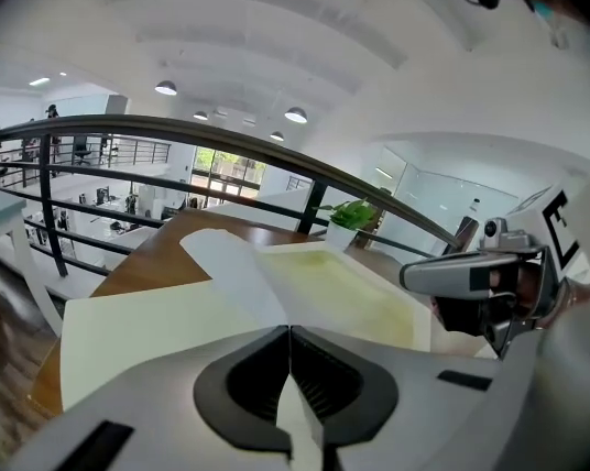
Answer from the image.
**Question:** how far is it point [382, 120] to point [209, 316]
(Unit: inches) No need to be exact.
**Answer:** around 142 inches

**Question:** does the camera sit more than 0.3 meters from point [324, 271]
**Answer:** yes

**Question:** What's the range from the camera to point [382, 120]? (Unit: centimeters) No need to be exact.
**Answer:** around 251 centimeters

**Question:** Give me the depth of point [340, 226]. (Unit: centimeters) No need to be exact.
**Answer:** around 55 centimeters

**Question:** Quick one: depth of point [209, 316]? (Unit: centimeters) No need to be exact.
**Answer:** around 19 centimeters

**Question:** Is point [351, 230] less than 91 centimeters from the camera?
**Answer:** yes

